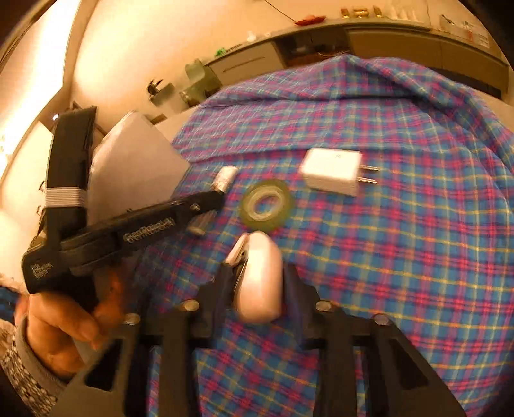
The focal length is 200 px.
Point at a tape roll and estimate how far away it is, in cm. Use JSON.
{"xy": [266, 220], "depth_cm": 15.3}
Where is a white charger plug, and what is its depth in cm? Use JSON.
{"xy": [327, 170], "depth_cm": 13.4}
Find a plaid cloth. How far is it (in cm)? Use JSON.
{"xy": [420, 249], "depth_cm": 9.3}
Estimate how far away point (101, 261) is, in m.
0.076
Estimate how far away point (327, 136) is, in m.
0.177
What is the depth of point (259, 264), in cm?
10.9
